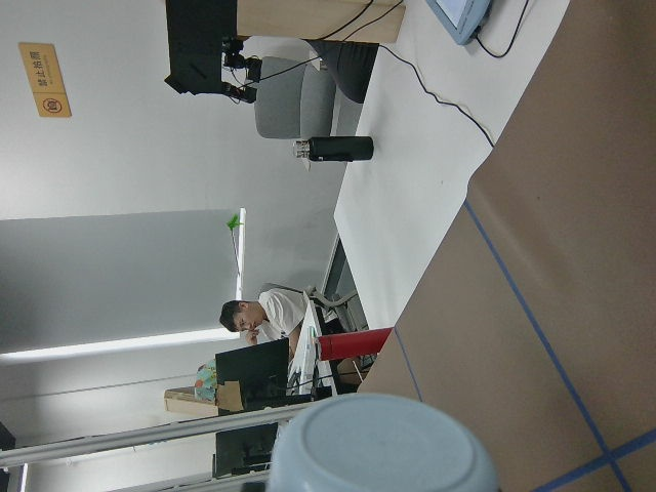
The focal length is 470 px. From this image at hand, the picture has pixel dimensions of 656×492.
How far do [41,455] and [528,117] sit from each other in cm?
126.9

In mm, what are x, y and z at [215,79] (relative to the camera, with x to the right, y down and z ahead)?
(-276, -402, 1155)

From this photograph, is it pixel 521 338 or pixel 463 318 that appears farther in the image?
pixel 463 318

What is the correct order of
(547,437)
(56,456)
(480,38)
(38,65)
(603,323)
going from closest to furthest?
(603,323), (547,437), (480,38), (56,456), (38,65)

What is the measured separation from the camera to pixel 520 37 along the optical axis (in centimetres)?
76.4

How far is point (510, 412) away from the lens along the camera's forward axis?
2.259ft

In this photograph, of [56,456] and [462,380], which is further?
[56,456]

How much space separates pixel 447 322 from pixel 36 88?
246.2cm

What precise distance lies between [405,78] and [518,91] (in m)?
0.42

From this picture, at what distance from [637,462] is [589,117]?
0.37m

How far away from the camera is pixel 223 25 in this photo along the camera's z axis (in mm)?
1059

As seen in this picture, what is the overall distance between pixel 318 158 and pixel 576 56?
0.87 metres

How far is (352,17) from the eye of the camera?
111.7 centimetres

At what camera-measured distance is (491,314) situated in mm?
718

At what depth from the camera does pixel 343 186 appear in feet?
5.39

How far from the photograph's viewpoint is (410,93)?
1.14 metres

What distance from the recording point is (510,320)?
674 millimetres

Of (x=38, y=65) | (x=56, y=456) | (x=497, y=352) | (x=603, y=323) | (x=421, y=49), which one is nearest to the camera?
(x=603, y=323)

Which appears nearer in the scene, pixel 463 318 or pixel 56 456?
pixel 463 318

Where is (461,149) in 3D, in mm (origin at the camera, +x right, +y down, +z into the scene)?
(264, -190, 946)

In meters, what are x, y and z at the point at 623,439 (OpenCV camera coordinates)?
(0.316, 0.209, 0.506)

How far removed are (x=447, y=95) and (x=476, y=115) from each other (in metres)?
0.11

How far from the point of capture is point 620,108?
48.1cm
